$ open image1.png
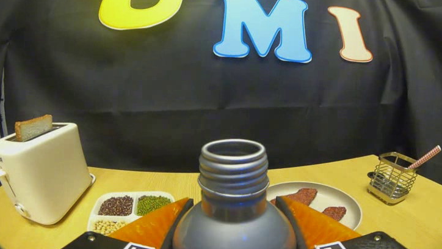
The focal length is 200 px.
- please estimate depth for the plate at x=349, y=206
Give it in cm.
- The distance from the camera to the plate at x=349, y=206 comes out to 25.2 centimetres.
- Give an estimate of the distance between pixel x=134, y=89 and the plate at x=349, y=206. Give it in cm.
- The distance separating pixel x=134, y=89 and the plate at x=349, y=206 is roughly 56.4 centimetres.
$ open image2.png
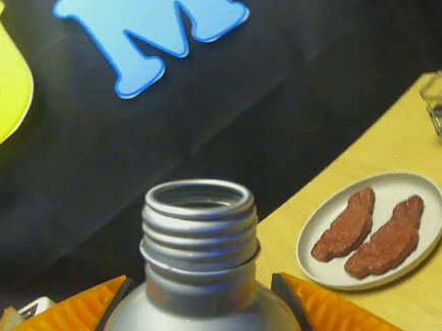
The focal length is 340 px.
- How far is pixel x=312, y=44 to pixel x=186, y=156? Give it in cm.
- The distance separating pixel x=312, y=44 and pixel x=186, y=156 is roughly 37.4 centimetres.
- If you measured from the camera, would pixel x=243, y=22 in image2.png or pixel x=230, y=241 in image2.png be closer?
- Depth-wise, of pixel x=243, y=22 in image2.png and pixel x=230, y=241 in image2.png, the nearer is pixel x=230, y=241 in image2.png.
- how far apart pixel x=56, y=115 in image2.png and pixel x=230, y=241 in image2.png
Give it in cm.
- The real-world distance between pixel x=56, y=115 in image2.png and pixel x=230, y=241 in image2.png is approximately 56.5 centimetres.
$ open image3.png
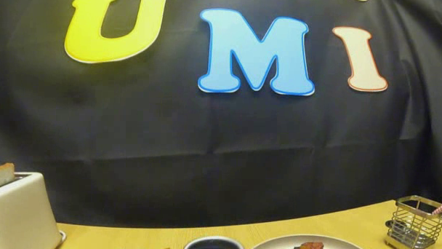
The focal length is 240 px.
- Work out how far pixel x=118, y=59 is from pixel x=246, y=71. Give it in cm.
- The estimated distance from pixel x=246, y=71 to pixel x=118, y=59 is 31.9 centimetres.
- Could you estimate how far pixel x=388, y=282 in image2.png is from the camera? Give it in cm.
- The depth of pixel x=388, y=282 in image2.png is 29.2 centimetres.
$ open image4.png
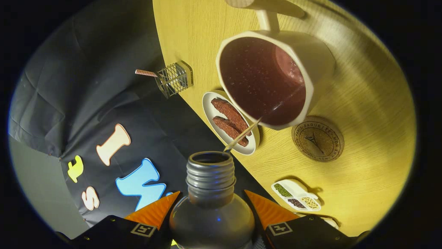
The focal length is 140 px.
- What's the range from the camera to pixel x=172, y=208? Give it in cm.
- The distance from the camera to pixel x=172, y=208 comes out to 9.0 centimetres.
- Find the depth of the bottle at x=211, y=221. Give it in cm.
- The bottle at x=211, y=221 has a depth from the camera of 6.7 centimetres.
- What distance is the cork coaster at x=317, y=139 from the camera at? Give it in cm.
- The distance from the camera to the cork coaster at x=317, y=139 is 16.6 centimetres.
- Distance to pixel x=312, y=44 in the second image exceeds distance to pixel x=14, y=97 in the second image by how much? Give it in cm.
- Subtracting the depth of pixel x=14, y=97 in the second image from that of pixel x=312, y=44 in the second image gives 12.7 centimetres.
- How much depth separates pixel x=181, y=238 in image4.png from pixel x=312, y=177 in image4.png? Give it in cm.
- Relative to pixel x=181, y=238 in image4.png, pixel x=312, y=177 in image4.png is further back by 16.3 centimetres.
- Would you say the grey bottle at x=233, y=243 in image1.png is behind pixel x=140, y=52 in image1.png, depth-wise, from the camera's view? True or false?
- False
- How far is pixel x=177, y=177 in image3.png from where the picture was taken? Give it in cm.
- The photo places pixel x=177, y=177 in image3.png at a depth of 52.6 centimetres.
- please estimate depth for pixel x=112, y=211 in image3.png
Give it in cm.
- From the lens, pixel x=112, y=211 in image3.png is about 49.2 centimetres away.
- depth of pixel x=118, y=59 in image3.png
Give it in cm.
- Pixel x=118, y=59 in image3.png lies at roughly 52.5 centimetres from the camera.
